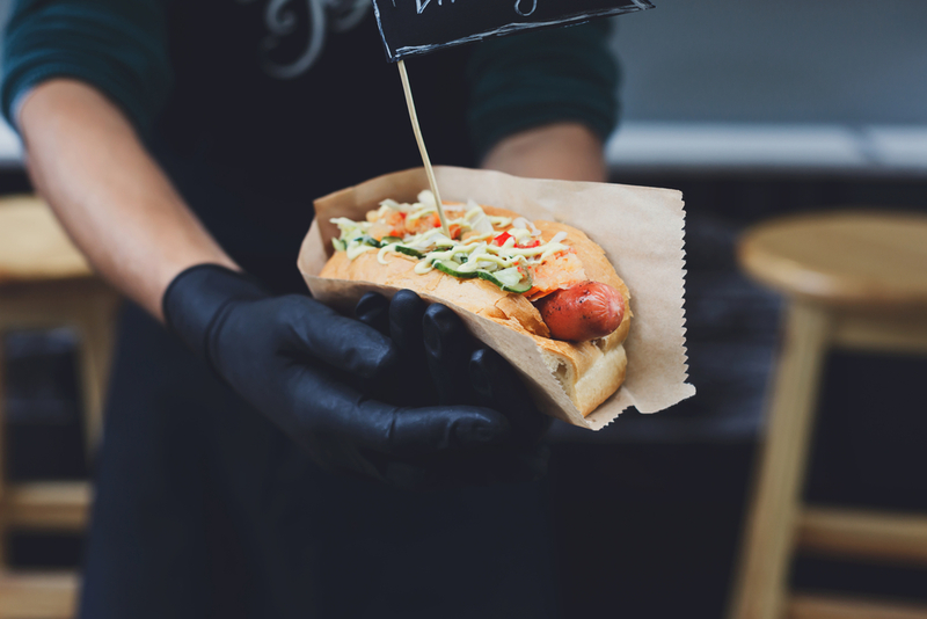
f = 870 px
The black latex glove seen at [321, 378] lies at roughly 455 mm from the camera.
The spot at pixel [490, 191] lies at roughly 460 mm from the camera.
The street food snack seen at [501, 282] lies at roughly 430 mm from the camera.
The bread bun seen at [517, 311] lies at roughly 436 mm from the camera.
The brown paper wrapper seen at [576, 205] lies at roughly 448 mm from the camera.
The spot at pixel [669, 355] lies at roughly 443 mm from the camera.
